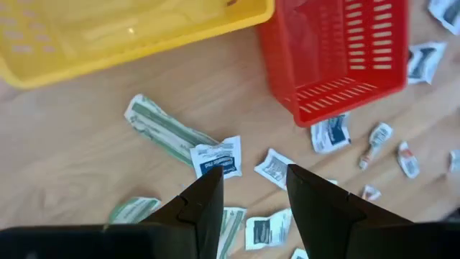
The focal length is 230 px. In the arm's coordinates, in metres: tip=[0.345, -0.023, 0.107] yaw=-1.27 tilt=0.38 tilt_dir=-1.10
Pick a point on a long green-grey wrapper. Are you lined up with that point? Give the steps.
Long green-grey wrapper: pixel (162, 129)
Where the gripper would land: (198, 121)
Error right in the picture ≈ -0.032 m
Error up in the picture ≈ -0.003 m
Picture right, in the arm's axes = (cos(yaw), sin(yaw)) = (cos(-1.27), sin(-1.27)) = (0.296, -0.955)
Picture up, in the arm's axes = (-sin(yaw), cos(yaw)) = (0.955, 0.296)
Move = error right * picture right + error up * picture up = -0.032 * (0.296, -0.955) + (-0.003) * (0.955, 0.296) = (-0.012, 0.030) m
Goal = tip + move = (0.345, -0.023) + (-0.012, 0.030) = (0.333, 0.007) m
Length of the move = sqrt((-0.012)^2 + 0.030^2) = 0.032 m
Lined up (within 0.02 m)? 0.032 >= 0.02, so no
